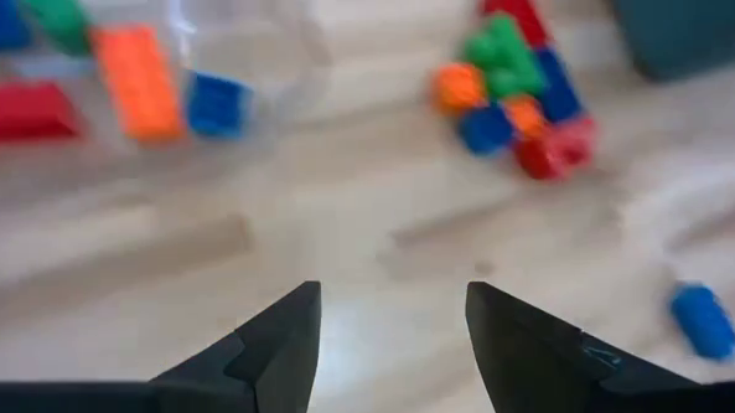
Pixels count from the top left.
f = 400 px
To crop the green block at pixel <67, 26> out of this picture while leaving the blue brick at pixel <560, 104> in, which edge, right or left, should the crop come from?
=> left
If the arm was aimed at the orange block at pixel <134, 66> but stopped at the small blue block at pixel <700, 316>, on which side of its target did it miss, left or right?
=> right
Splitting the picture with one vertical line so the green block at pixel <67, 26> and the blue brick at pixel <560, 104> land on different sides, which side gets the green block at pixel <67, 26>: left or right?
=> left
To find the orange block at pixel <134, 66> in the image after spotting the small blue block at pixel <700, 316>, should I look left or right?
=> left
